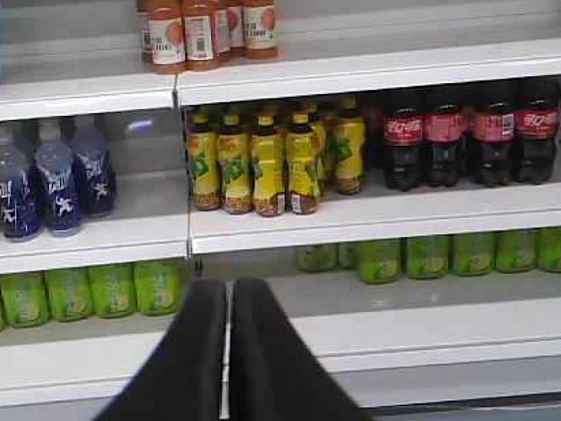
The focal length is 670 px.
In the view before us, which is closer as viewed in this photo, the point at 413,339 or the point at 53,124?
the point at 53,124

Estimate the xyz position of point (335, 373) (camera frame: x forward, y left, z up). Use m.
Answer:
(1.382, -0.107, -0.322)

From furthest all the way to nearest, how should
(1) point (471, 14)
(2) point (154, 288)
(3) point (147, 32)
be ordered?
(2) point (154, 288)
(1) point (471, 14)
(3) point (147, 32)

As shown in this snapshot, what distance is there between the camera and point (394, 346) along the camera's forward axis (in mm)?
1381

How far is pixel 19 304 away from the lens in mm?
1453

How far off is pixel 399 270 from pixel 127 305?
62.5cm

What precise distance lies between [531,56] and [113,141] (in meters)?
0.884

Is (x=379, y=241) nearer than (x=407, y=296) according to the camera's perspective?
Yes

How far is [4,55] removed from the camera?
4.707 ft

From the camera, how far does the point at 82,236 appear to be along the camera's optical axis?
4.323 ft

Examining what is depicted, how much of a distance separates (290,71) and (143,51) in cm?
30.7

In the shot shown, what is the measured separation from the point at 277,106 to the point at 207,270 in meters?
0.461

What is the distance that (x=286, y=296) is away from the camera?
5.093 feet

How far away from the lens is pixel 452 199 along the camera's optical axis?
4.085ft

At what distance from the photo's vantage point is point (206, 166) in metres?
1.194

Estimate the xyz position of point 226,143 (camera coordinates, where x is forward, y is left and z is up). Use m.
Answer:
(1.161, 0.093, 0.116)

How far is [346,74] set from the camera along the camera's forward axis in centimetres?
105.8

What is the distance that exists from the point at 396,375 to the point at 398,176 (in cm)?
41.9

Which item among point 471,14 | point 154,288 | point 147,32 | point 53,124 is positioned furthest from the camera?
point 154,288

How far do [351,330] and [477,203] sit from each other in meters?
0.383

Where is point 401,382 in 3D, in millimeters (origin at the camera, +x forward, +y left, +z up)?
(1414, -239, -342)

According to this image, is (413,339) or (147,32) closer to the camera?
(147,32)

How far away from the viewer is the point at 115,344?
1417 mm
